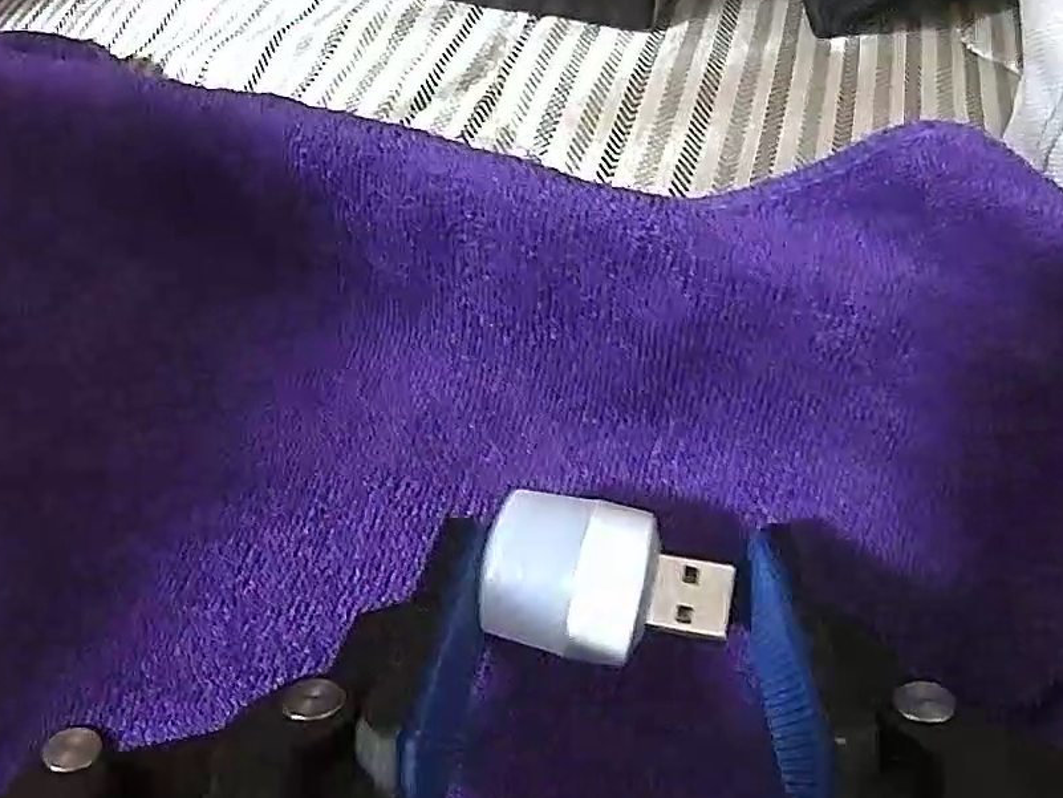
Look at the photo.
Lengthwise, the small white USB light comes in at around 0.036 metres.
From the viewpoint of this photo, the small white USB light is 0.104 metres away.
From the image, the width of the small white USB light is estimated at 0.022 metres.
The actual distance between the towel near <243, 341> and the small white USB light near <575, 575> is close to 0.080 metres.
